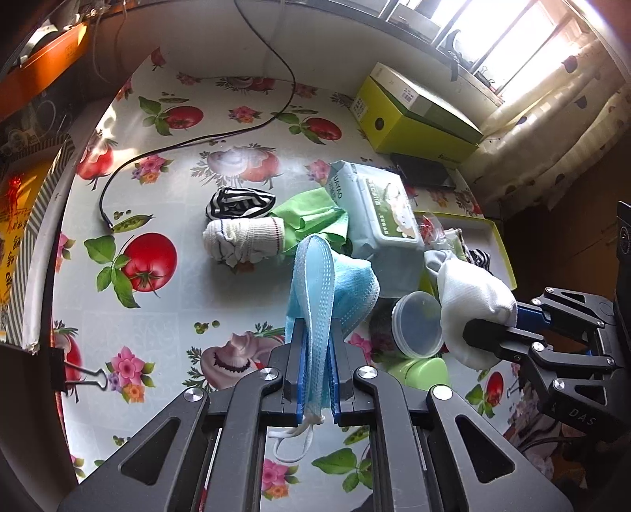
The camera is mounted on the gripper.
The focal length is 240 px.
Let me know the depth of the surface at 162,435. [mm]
47 millimetres
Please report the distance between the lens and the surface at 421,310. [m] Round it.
0.23 metres
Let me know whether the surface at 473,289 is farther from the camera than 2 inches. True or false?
true
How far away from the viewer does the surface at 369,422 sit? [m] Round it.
0.07 metres
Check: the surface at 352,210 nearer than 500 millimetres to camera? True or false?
true
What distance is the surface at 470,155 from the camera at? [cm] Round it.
46 centimetres
